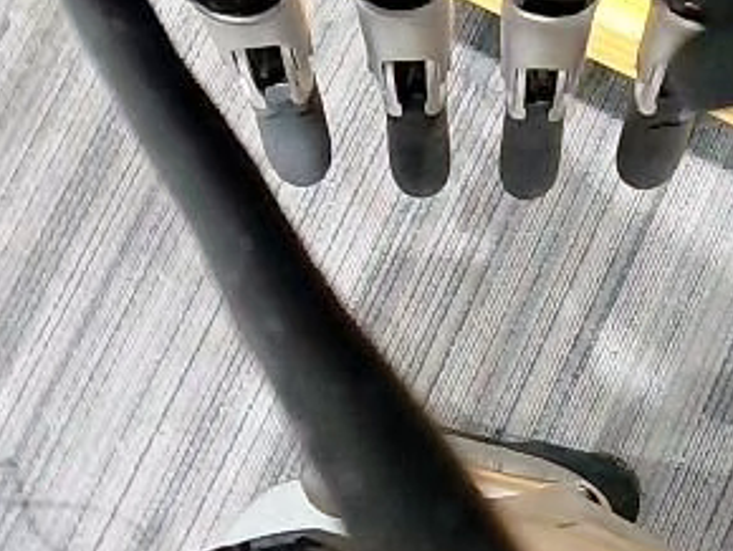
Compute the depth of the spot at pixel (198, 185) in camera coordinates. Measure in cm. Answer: about 8.2 cm
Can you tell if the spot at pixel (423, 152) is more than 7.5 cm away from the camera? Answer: yes
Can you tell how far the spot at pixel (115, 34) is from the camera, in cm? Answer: about 9.3 cm
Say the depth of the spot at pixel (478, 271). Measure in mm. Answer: about 642 mm
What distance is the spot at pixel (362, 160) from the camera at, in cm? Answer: about 67.8 cm
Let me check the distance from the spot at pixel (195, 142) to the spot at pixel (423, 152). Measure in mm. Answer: about 102 mm
